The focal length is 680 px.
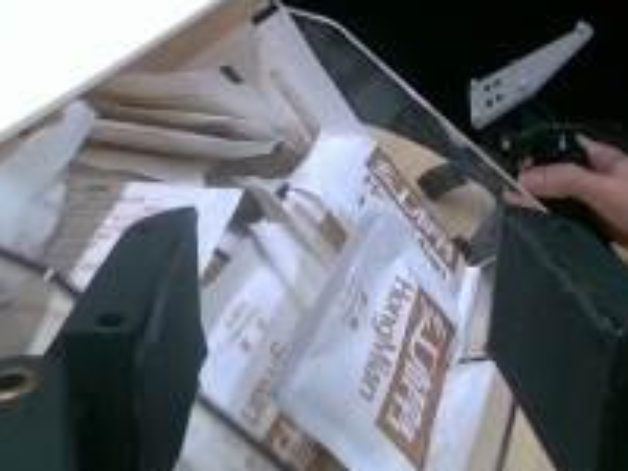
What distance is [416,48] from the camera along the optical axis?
812mm

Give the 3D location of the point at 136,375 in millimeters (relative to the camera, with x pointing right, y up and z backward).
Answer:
(-19, -15, -72)

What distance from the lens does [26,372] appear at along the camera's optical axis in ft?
0.221

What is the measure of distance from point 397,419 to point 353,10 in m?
0.770

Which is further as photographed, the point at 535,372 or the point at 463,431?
the point at 463,431

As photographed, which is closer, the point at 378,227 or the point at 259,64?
the point at 378,227

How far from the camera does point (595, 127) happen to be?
0.453 m

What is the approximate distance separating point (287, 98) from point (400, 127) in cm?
3.7

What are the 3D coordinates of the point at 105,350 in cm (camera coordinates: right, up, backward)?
(-2.2, -1.2, -7.0)

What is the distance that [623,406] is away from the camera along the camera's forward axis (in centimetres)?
7.5

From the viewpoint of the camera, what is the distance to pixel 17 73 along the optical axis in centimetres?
14.0

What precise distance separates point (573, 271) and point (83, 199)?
0.377 feet

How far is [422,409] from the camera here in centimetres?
16.3

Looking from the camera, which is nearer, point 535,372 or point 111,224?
point 535,372

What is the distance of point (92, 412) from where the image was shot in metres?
0.072

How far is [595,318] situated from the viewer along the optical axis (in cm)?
7.7

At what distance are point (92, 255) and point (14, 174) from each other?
0.078ft

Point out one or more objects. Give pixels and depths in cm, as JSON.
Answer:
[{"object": "white-and-brown paper sachet", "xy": [387, 362], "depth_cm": 16.0}]
